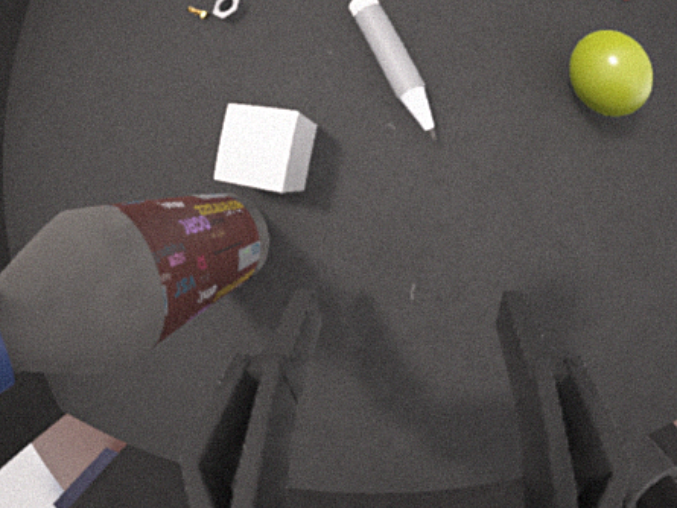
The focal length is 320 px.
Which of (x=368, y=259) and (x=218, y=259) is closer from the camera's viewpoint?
(x=218, y=259)

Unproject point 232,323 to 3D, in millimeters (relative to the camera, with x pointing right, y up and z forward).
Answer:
(-80, -52, 229)

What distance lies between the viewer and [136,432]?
29.6cm

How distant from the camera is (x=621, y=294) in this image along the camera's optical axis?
17.4 centimetres

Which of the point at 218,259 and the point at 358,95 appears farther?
the point at 358,95

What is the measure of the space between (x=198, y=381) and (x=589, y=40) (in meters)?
0.377

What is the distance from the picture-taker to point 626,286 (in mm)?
172

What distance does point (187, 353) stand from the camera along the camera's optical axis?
245mm

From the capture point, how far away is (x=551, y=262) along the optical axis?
0.180 meters

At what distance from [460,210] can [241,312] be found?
16.6cm

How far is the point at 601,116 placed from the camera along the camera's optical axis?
150 mm

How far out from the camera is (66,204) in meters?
0.244

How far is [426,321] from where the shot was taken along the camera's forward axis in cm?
20.3

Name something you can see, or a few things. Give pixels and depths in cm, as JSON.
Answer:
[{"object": "ball", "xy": [610, 73], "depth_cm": 10.5}, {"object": "cube", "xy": [265, 148], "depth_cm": 15.5}, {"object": "marker", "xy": [393, 58], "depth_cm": 15.5}, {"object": "bottle", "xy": [104, 286], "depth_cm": 8.1}, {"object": "bolt", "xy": [200, 12], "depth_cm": 17.9}]

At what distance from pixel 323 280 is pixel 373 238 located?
0.142ft

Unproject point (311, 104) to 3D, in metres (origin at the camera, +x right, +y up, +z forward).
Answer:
(-0.020, 0.093, 0.185)

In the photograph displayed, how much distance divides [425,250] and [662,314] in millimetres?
228
